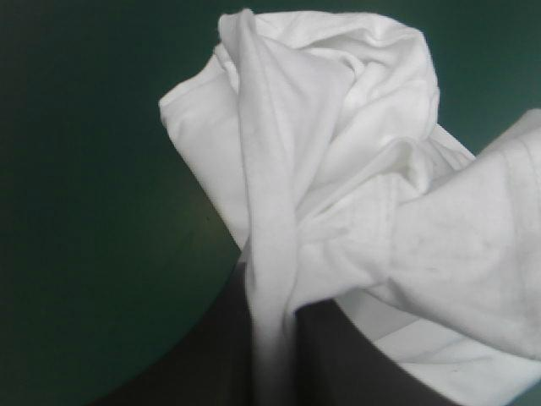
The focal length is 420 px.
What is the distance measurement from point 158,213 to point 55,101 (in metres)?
0.160

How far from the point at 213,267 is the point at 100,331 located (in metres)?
0.103

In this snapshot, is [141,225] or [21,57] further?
[21,57]

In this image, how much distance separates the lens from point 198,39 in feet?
1.174

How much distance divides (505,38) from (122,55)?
1.009ft

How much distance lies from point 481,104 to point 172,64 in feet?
0.797

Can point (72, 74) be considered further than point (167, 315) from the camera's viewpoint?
Yes

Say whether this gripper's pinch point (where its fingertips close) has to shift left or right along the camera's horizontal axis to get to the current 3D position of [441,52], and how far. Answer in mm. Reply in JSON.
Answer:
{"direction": "right", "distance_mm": 118}

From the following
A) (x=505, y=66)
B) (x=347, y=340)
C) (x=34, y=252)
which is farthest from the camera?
(x=34, y=252)

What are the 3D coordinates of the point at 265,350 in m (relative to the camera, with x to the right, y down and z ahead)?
(-0.001, 0.039, 0.097)

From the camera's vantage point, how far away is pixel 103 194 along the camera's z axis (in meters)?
0.349

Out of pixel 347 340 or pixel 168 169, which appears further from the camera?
pixel 168 169

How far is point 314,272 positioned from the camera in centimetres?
10.5

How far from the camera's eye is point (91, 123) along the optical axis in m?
0.370

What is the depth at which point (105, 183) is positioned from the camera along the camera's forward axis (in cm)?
35.1

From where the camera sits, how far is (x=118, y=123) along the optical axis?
1.187 feet

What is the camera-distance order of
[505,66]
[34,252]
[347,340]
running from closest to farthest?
[347,340], [505,66], [34,252]

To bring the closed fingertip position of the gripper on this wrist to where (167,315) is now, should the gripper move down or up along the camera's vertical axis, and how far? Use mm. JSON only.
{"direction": "down", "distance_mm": 64}

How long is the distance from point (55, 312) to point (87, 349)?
43mm

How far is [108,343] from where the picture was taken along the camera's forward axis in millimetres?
315

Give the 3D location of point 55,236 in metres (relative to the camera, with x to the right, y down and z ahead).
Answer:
(-0.179, 0.044, 0.353)

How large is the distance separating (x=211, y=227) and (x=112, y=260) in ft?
0.289

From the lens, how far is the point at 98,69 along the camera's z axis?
0.384m

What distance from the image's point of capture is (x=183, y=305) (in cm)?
30.3

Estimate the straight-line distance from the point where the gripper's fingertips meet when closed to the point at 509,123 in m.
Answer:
0.218

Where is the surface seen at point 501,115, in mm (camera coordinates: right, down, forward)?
(148, -43, 268)

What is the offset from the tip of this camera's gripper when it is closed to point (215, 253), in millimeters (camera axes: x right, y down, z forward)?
(-40, 19, 183)
